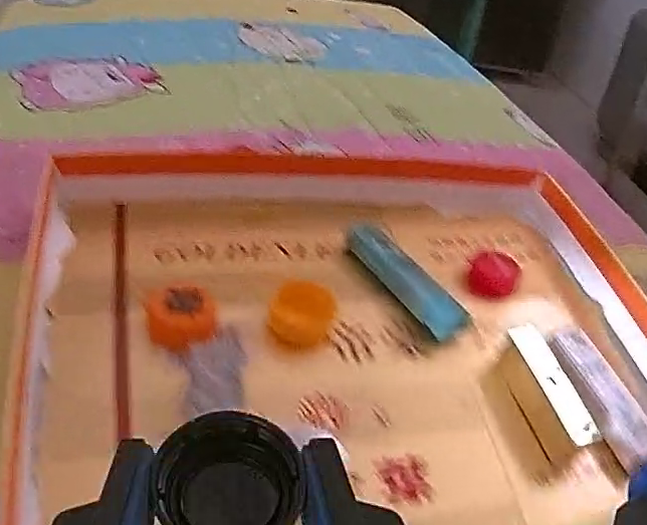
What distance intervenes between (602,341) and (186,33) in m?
0.459

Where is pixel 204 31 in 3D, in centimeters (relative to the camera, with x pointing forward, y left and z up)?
(57.1, 11.1, 22.9)

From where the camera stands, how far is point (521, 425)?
25.5cm

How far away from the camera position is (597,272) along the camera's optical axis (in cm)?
33.2

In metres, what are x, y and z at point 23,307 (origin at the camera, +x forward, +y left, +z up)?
(0.210, 0.111, -0.016)

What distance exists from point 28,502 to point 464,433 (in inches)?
6.71

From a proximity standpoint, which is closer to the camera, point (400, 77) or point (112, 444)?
point (112, 444)

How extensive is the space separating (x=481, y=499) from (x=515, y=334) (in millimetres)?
79

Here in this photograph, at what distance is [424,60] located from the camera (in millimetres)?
612

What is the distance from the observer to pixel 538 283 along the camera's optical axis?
33.4cm

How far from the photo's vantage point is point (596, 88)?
2141mm

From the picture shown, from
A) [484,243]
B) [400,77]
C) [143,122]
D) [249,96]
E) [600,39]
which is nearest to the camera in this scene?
[484,243]

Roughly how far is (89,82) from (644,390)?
434mm

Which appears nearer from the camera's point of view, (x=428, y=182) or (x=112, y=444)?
(x=112, y=444)

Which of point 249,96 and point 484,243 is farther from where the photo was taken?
point 249,96

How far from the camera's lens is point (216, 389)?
0.688 feet

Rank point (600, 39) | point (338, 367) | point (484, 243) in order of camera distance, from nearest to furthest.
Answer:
point (338, 367)
point (484, 243)
point (600, 39)

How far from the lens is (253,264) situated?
300 mm

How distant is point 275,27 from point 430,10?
157.6cm

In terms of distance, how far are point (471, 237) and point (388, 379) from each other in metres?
0.134

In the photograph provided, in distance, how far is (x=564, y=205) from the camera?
361 mm

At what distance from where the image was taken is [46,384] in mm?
217

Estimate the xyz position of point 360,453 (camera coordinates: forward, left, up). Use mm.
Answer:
(228, -15, -72)
